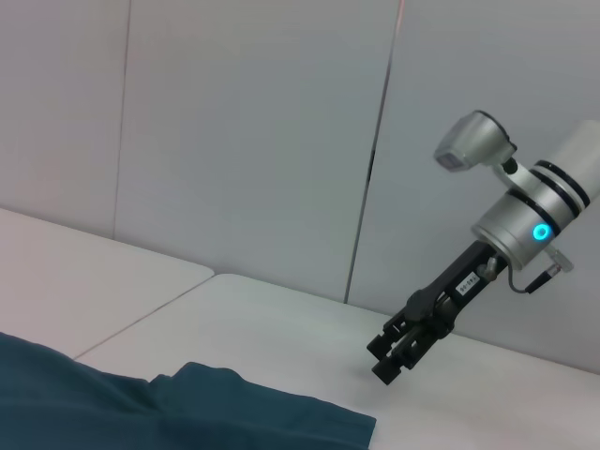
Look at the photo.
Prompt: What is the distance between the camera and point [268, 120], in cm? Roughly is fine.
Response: 81 centimeters or so.

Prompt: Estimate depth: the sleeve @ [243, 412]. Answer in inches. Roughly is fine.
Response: About 20 inches.

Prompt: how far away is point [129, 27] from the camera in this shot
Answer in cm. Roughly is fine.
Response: The camera is 85 centimeters from point [129, 27].

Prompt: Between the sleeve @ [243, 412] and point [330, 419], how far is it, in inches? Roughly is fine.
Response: Roughly 3 inches.

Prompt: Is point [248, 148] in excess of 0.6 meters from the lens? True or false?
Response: True.

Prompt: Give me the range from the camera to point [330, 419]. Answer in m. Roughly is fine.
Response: Roughly 0.52 meters.

